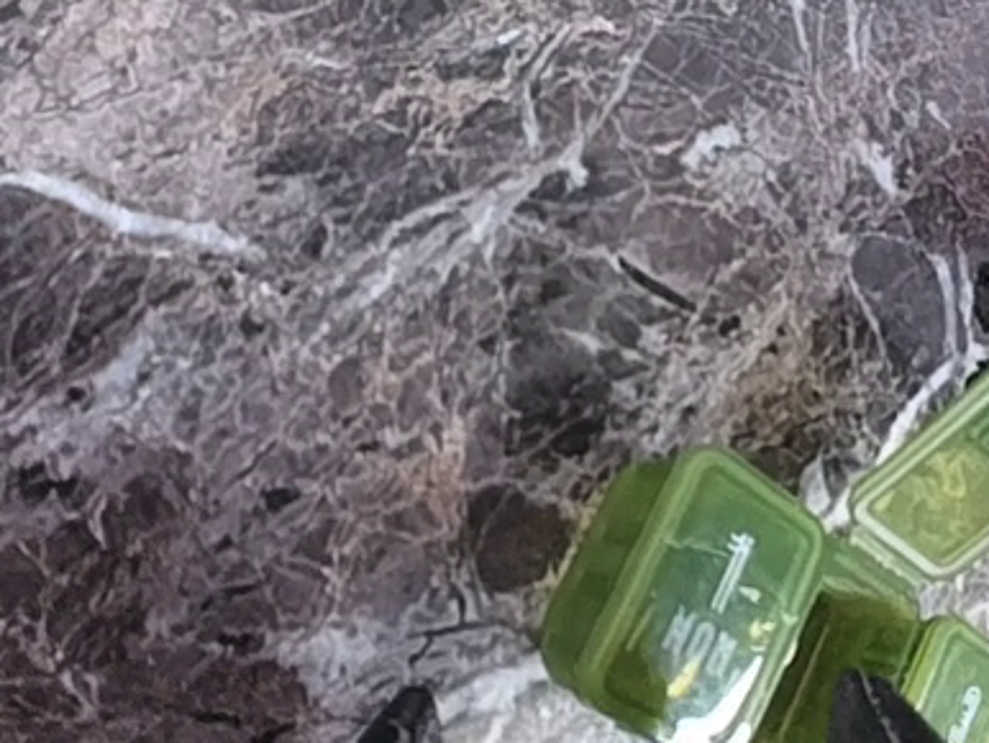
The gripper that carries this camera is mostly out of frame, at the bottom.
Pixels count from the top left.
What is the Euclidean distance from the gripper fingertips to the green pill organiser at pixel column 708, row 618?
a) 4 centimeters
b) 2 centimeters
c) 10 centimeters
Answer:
b
